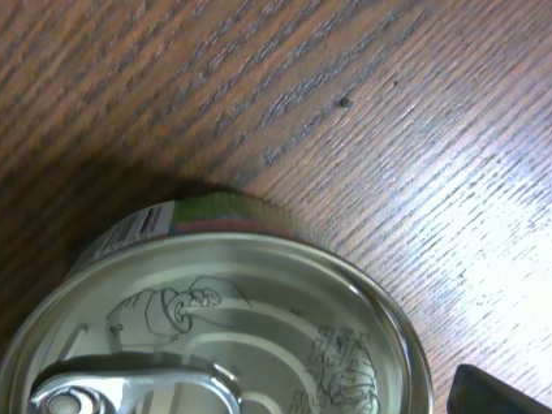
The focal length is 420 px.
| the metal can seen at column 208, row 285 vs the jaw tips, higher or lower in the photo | higher |
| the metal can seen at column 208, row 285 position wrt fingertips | left by 0 cm; up by 4 cm; back by 1 cm |
